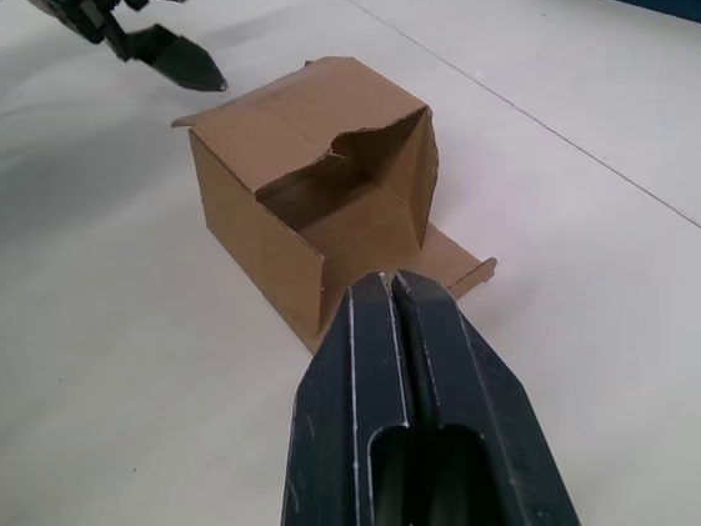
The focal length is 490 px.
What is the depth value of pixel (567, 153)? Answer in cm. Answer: Pixel (567, 153) sits about 32.4cm away.
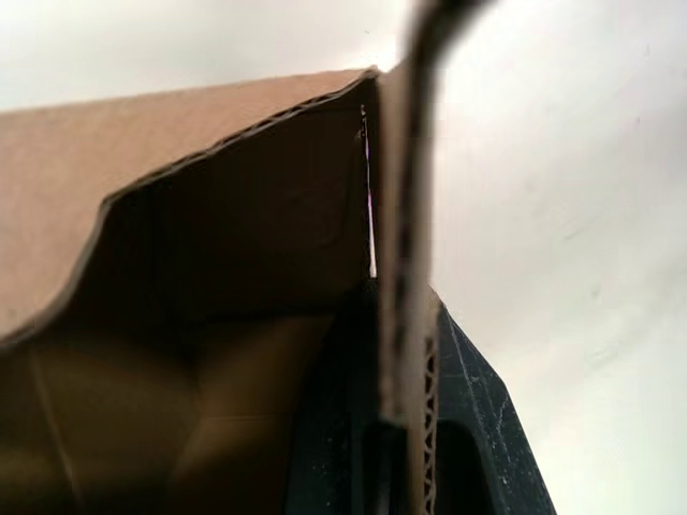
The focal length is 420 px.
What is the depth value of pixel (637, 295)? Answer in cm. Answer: Pixel (637, 295) sits about 17.0cm away.
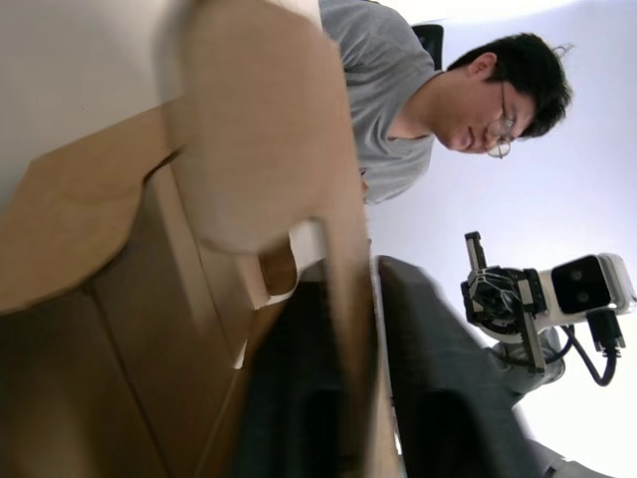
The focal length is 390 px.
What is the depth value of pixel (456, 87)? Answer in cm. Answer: Pixel (456, 87) sits about 82.3cm away.
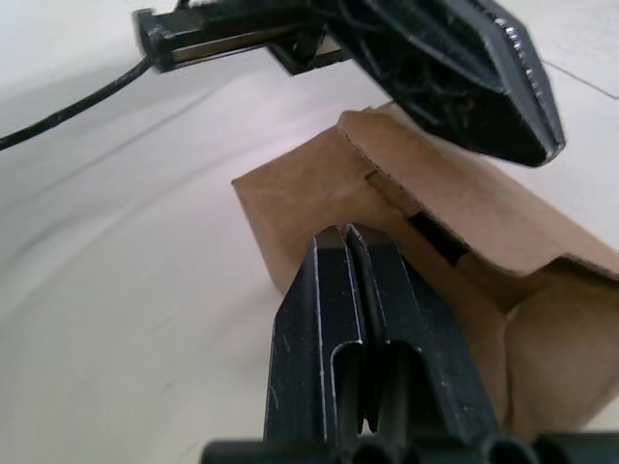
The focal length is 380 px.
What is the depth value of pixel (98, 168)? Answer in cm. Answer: Pixel (98, 168) sits about 22.6cm away.
